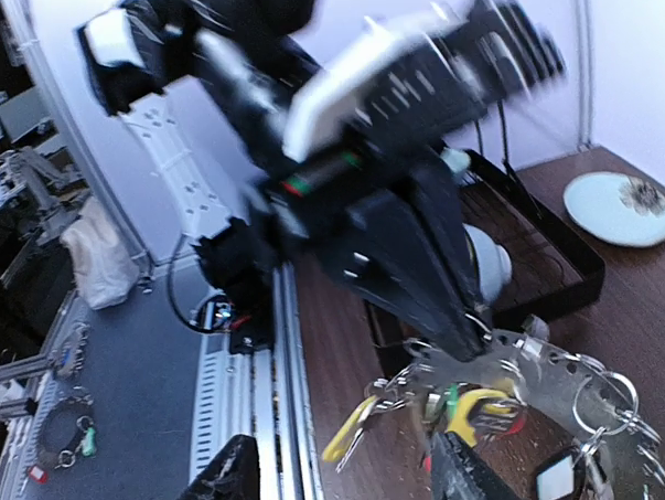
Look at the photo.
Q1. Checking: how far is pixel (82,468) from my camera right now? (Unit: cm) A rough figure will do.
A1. Roughly 39 cm.

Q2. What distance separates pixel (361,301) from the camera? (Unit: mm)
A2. Pixel (361,301) sits about 514 mm away.

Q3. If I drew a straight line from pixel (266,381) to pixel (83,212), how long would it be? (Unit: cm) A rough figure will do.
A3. Roughly 59 cm.

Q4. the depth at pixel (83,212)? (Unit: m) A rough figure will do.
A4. 0.70 m.

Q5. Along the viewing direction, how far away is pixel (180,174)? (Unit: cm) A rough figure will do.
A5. Somewhere near 43 cm.

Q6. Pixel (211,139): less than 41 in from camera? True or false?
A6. true

